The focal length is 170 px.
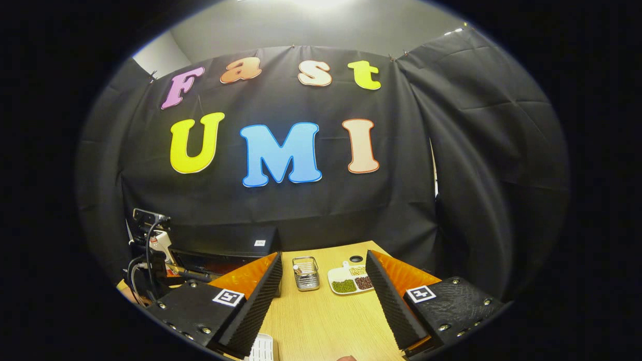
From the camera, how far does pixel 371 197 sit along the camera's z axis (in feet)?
2.371

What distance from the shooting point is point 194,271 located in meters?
0.345

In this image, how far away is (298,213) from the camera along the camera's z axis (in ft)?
2.175

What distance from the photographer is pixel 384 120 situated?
2.441 ft

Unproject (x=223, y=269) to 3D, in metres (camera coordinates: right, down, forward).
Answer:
(-0.282, 0.288, 0.354)

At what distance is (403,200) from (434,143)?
1.270 ft

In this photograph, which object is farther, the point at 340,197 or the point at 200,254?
the point at 340,197

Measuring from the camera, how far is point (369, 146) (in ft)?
2.371

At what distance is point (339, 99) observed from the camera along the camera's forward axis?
0.700 meters

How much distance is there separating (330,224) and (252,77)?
886 mm

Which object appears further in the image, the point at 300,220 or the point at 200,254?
the point at 300,220

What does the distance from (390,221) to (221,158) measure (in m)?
0.832

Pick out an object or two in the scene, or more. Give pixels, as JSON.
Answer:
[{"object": "wire basket", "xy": [305, 273]}, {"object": "desk", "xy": [319, 317]}]

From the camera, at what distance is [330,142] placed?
689 millimetres

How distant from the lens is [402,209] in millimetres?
746

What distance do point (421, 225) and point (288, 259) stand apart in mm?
686

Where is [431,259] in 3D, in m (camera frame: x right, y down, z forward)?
(0.641, 0.512, 0.702)

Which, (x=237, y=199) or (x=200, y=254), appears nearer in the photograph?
(x=200, y=254)
